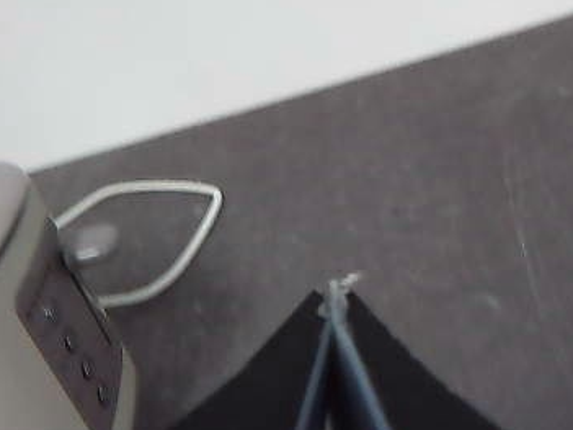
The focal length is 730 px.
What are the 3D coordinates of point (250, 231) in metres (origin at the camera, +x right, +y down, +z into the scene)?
(-0.030, 0.014, 0.632)

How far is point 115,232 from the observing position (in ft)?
1.39

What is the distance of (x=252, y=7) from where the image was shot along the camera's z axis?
2.550ft

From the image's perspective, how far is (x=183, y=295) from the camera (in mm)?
587

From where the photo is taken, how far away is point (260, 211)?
0.66 m

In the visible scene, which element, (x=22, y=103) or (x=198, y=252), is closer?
(x=198, y=252)

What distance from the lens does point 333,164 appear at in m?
0.68

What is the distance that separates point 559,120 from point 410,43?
0.23 meters

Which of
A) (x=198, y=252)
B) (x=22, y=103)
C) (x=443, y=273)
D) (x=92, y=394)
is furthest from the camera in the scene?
(x=22, y=103)

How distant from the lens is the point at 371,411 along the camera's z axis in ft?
0.31

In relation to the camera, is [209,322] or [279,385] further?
[209,322]

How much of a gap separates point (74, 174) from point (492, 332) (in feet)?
1.75

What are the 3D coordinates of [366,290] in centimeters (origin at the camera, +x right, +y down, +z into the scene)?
(5.7, 5.3, 52.5)

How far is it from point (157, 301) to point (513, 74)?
413mm

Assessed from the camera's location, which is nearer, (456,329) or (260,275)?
(456,329)

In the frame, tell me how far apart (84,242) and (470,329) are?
239 mm

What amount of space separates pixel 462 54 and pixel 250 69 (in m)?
0.24

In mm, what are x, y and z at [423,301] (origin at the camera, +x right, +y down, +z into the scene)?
(93, 59, 497)

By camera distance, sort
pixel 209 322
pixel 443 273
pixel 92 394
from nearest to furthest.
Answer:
pixel 92 394 → pixel 443 273 → pixel 209 322

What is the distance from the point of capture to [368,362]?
0.335 ft

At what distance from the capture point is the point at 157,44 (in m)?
0.80

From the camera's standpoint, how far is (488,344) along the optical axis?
449 mm

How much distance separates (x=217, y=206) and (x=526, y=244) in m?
0.29
